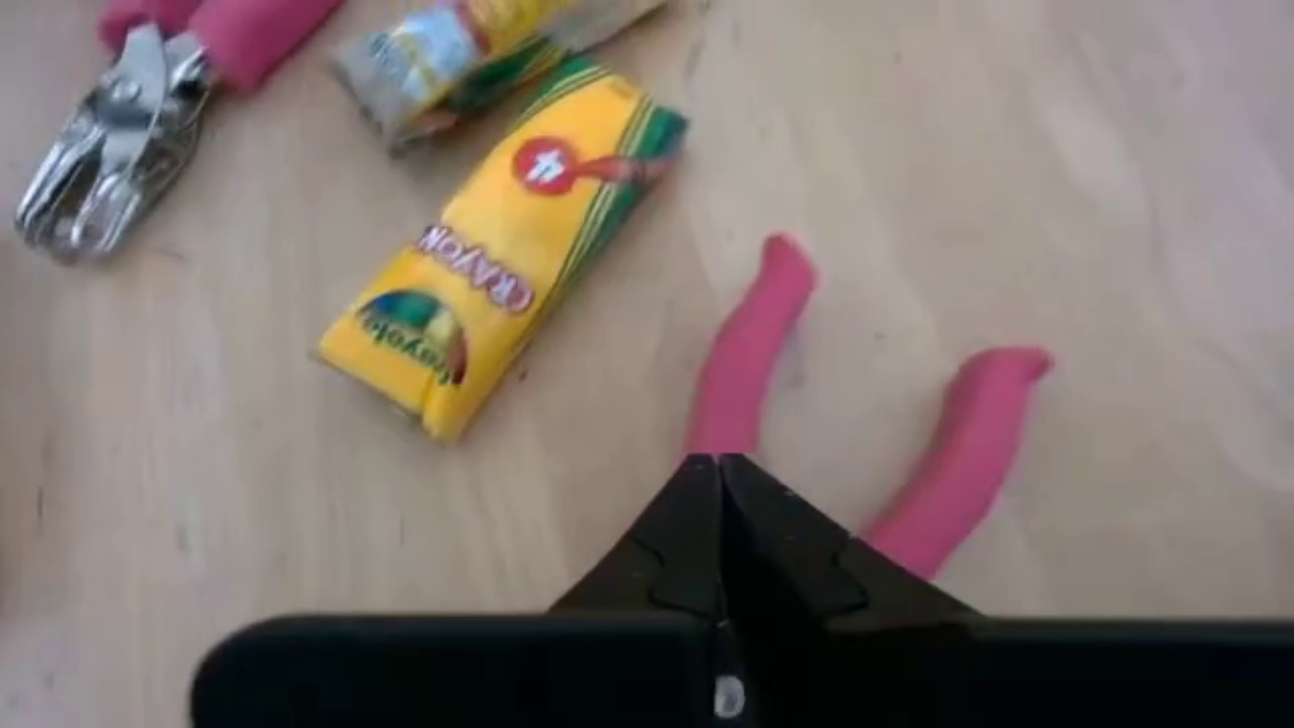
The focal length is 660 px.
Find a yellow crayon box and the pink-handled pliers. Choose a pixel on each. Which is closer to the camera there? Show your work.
Yellow crayon box: pixel (429, 336), depth ~ 13.9 cm
Pink-handled pliers: pixel (195, 47), depth ~ 17.3 cm
Depths: 13.9 < 17.3
Closer: yellow crayon box
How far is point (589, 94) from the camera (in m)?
0.154
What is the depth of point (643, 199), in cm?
16.7
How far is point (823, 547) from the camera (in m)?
0.072
